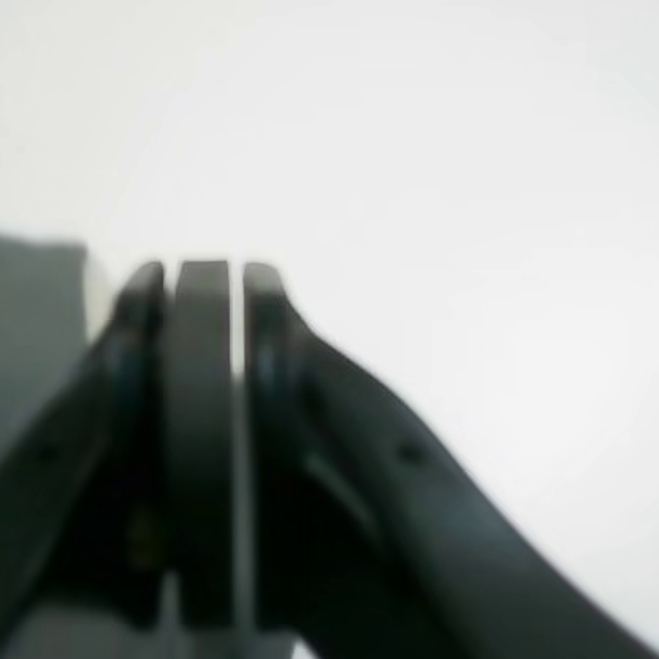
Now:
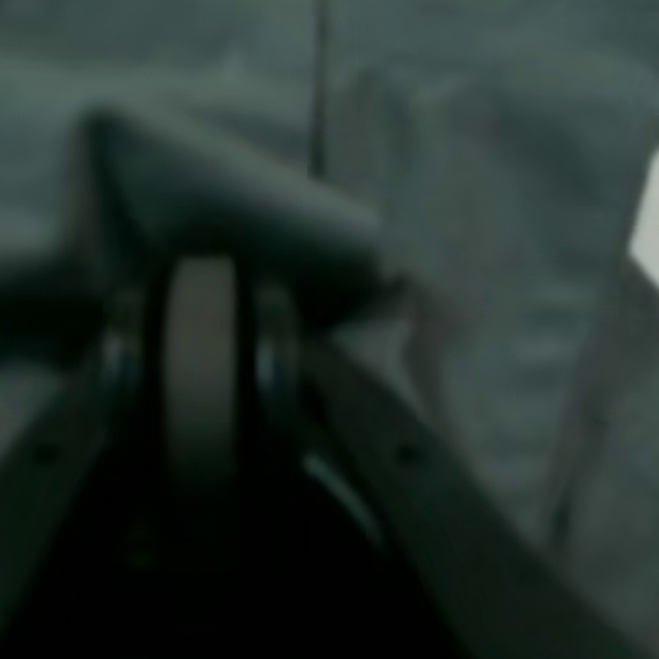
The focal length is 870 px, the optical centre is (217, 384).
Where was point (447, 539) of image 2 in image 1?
on the gripper
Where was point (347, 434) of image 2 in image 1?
on the gripper
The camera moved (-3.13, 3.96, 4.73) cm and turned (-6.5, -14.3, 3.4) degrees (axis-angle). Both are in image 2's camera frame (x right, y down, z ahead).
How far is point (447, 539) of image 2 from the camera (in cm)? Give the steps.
In image 1: it moves with the camera, so can't triangulate
Depth by eye ~ 7.1 cm
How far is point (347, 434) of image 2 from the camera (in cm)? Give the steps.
In image 1: it moves with the camera, so can't triangulate
Depth by eye ~ 8.5 cm
